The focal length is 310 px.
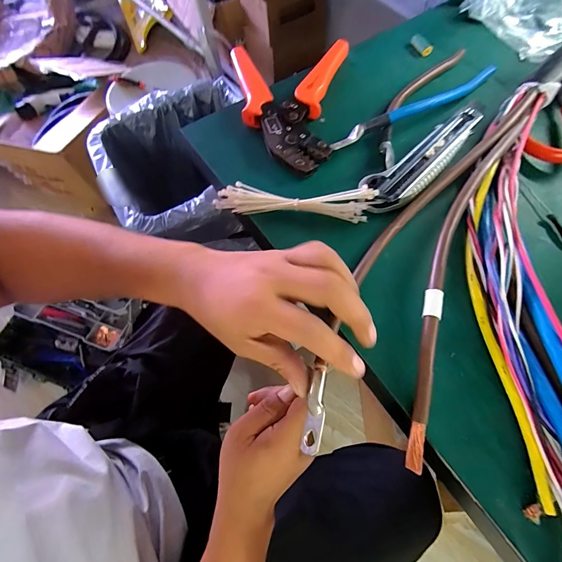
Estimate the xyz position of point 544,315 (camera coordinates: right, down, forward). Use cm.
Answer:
(17.5, 2.3, 20.9)

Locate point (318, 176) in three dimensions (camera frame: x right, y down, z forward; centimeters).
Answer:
(3.7, -10.1, 30.5)

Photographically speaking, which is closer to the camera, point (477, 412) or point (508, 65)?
point (477, 412)

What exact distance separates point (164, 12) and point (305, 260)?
207.6 cm

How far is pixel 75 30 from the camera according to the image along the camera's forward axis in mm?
1648

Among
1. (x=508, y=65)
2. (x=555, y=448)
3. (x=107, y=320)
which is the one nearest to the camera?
(x=555, y=448)

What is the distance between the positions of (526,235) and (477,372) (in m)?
0.132

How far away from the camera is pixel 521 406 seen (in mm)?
200

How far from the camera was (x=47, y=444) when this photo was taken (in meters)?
0.292

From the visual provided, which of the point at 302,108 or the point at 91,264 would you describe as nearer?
the point at 91,264

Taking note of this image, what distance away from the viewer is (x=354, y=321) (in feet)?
0.632

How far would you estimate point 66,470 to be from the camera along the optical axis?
27.8 centimetres

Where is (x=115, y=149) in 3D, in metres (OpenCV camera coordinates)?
(-0.436, -0.345, 0.823)

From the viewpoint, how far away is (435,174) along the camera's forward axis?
0.274 metres

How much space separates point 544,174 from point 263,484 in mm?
367

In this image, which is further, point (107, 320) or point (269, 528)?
point (107, 320)

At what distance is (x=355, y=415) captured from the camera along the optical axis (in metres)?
0.956

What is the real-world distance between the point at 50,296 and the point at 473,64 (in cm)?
50.4

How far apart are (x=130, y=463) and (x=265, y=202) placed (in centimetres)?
32.4

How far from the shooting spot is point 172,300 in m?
0.243

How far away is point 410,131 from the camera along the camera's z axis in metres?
0.318

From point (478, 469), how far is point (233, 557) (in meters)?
0.193

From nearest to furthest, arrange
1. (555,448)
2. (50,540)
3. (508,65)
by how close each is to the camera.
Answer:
1. (555,448)
2. (50,540)
3. (508,65)
